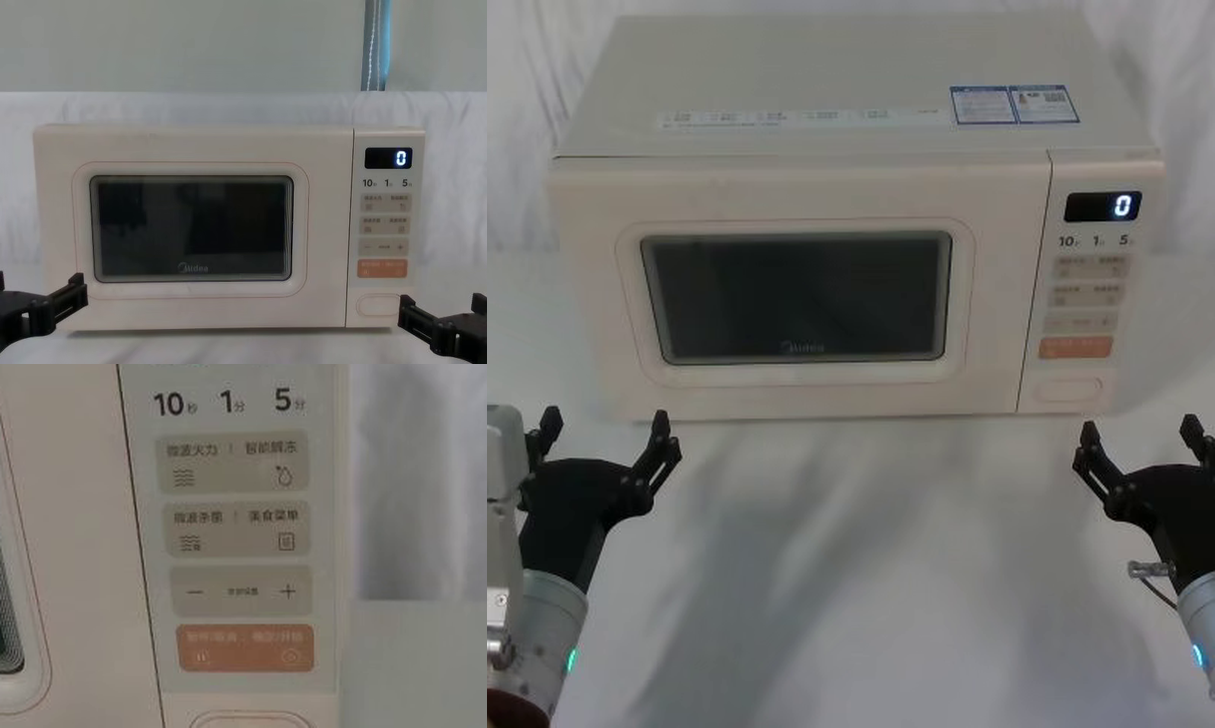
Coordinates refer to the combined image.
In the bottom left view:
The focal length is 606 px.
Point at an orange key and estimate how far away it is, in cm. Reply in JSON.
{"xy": [247, 647], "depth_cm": 25.9}
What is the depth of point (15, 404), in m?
0.23
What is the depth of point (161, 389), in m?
0.22
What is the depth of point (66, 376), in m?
0.22
